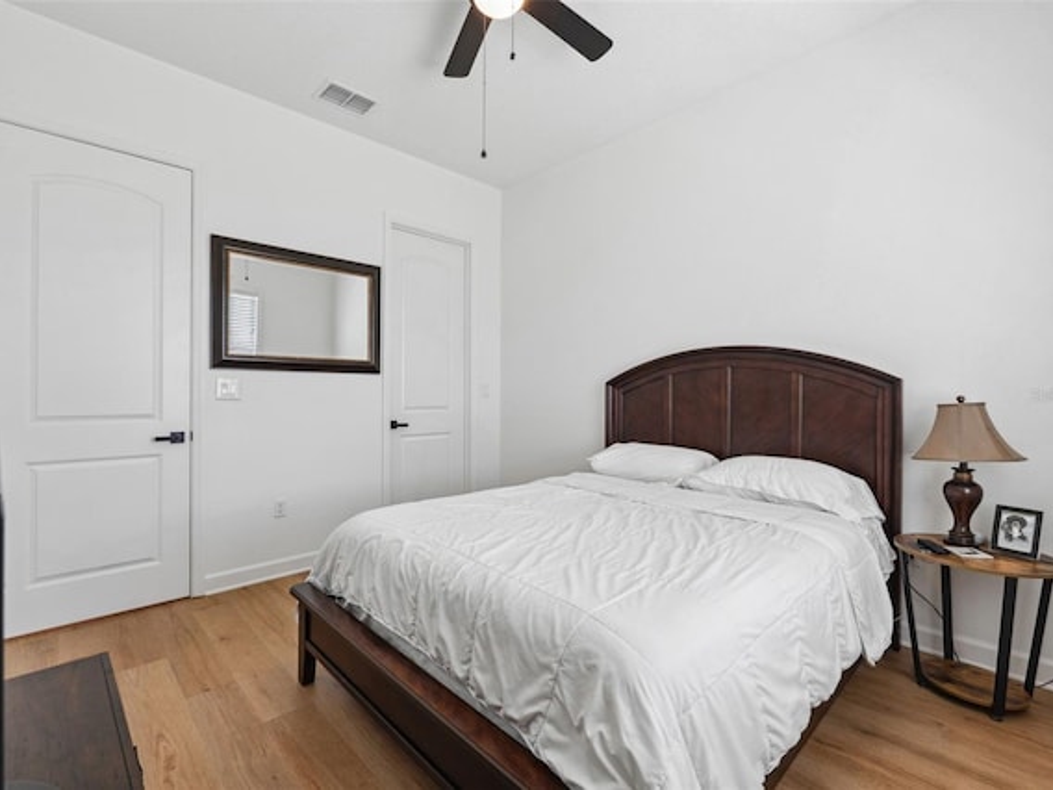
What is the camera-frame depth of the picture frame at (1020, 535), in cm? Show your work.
Edge pixels: (992, 527), (1040, 534)
Physical span across the line of sight ≈ 17.8 cm
Apparent span = √((1040 - 992)² + (534 - 527)²) = 49 px
Focal length ≈ 540 px
Depth = focal length · physical span / apparent span = 540 · 17.8 / 49 = 196.2 cm
